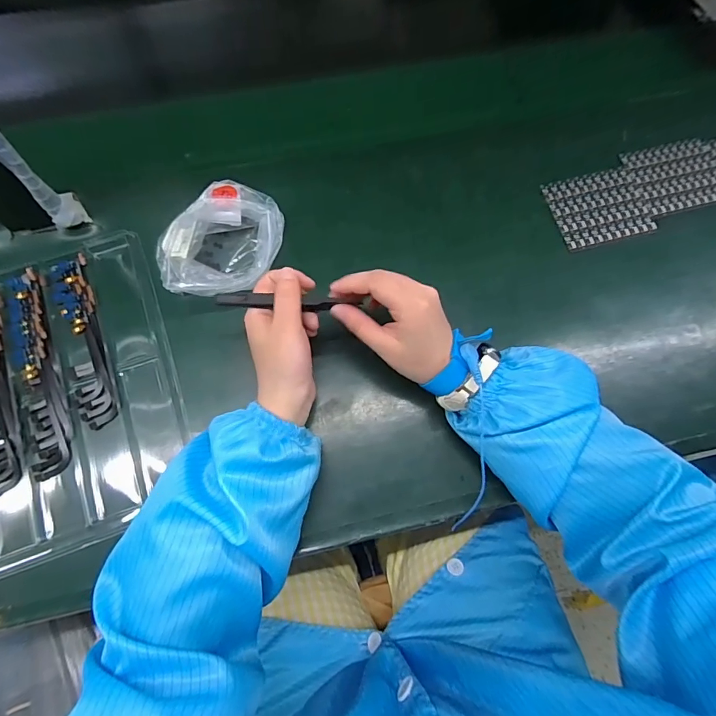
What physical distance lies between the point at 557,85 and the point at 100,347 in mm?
583

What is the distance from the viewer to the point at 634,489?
0.311m

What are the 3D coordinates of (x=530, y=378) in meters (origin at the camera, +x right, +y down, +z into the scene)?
(0.136, 0.016, 0.333)

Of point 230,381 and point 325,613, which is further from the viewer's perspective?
point 325,613

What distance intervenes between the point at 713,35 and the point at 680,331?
1.261 ft

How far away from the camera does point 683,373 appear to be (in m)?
0.399

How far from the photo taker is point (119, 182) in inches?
17.14

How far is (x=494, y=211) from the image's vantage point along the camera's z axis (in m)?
0.454

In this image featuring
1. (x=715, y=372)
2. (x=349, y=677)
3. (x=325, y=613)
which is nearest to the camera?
(x=349, y=677)

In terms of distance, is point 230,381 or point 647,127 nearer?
point 230,381

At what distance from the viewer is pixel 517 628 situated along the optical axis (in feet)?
1.511

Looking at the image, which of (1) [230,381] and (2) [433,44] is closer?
(1) [230,381]

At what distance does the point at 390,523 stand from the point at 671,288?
14.26 inches

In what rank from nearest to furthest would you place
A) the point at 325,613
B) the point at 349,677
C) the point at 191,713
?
1. the point at 191,713
2. the point at 349,677
3. the point at 325,613

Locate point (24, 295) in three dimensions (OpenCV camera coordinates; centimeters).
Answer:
(-32.1, -5.9, 38.4)

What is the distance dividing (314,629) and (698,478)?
39.8 centimetres

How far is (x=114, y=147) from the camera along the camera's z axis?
439 millimetres

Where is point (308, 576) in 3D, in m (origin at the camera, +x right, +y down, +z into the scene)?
(-0.065, 0.282, 0.531)

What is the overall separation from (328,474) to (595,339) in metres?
0.284

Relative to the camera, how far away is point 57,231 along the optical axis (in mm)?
406

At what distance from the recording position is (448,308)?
433mm

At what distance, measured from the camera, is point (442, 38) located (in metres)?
0.876

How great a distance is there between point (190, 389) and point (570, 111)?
51.4 centimetres
